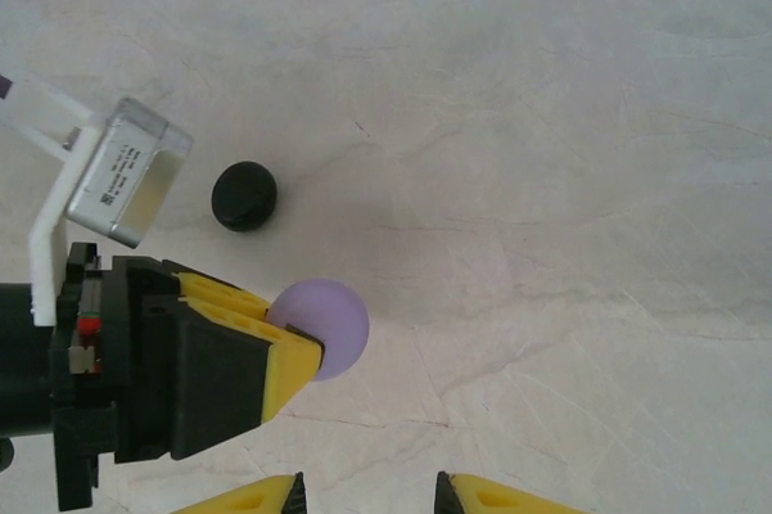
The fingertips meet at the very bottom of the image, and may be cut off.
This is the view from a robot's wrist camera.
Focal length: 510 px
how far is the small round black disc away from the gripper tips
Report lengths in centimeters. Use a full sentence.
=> The distance from the fingertips to the small round black disc is 28.3 cm.
